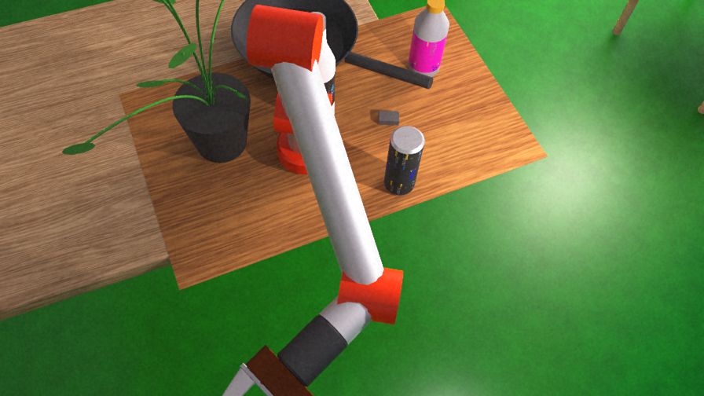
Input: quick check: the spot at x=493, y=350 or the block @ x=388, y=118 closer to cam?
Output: block @ x=388, y=118
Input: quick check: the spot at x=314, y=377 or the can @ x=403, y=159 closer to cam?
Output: spot at x=314, y=377
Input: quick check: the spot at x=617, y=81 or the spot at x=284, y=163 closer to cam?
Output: spot at x=284, y=163
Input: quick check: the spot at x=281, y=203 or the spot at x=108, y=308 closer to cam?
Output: spot at x=281, y=203
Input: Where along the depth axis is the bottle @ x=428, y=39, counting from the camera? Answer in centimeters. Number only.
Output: 112
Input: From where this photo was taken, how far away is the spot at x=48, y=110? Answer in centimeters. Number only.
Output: 114
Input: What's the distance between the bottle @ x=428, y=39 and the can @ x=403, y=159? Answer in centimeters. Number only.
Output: 27
